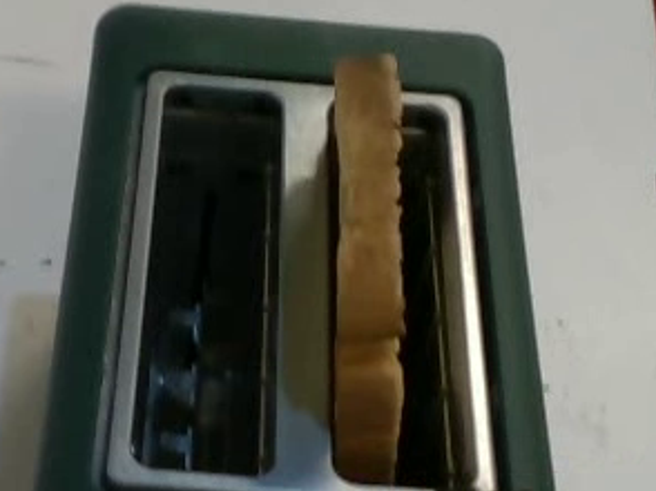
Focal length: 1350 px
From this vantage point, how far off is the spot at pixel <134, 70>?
15.4 in.
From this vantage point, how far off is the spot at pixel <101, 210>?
14.1 in.
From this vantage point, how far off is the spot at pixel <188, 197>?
16.7 in.
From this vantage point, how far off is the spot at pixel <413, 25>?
26.2 in.
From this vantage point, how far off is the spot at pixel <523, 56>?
26.1 in.
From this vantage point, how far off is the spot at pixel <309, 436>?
12.5 in.
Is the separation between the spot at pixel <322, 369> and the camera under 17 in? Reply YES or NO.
YES.
